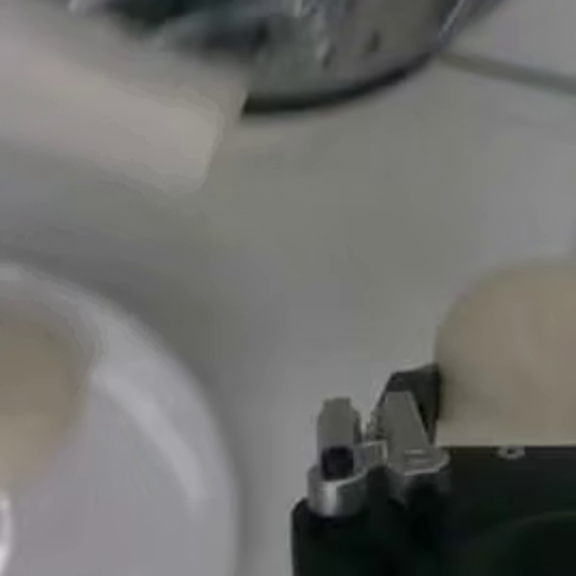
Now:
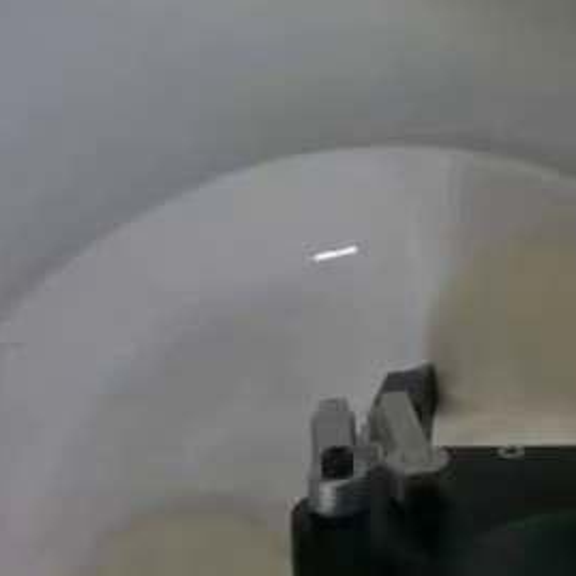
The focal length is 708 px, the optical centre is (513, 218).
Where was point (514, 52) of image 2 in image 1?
[45, 189]
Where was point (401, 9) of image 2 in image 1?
out of view
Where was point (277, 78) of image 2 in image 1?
out of view
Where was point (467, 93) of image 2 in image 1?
[5, 213]
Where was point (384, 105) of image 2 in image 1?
out of view
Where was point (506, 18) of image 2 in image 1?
[41, 167]
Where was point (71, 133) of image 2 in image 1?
out of view
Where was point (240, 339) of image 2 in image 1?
out of view
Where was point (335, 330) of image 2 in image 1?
out of view
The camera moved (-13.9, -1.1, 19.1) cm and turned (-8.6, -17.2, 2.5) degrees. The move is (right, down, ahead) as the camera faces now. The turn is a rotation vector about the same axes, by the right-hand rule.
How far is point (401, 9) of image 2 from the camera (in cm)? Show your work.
In image 1: out of view, so can't triangulate
Depth: about 24.8 cm
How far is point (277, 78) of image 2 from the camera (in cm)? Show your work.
In image 1: out of view, so can't triangulate
Depth: about 24.0 cm
